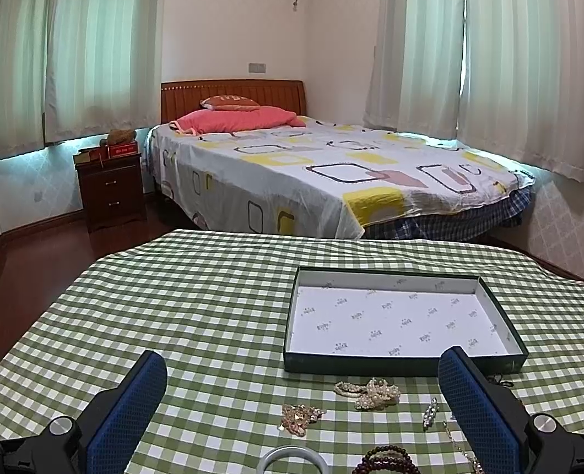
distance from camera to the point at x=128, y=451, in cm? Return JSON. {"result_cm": 7.5}
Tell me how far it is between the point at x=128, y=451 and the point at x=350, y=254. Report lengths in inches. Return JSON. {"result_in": 26.1}
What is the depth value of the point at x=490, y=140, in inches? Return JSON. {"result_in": 66.1}
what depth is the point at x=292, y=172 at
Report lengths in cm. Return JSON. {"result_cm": 103.6}
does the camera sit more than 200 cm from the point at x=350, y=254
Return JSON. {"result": false}
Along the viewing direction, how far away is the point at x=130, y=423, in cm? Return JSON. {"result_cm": 8.0}
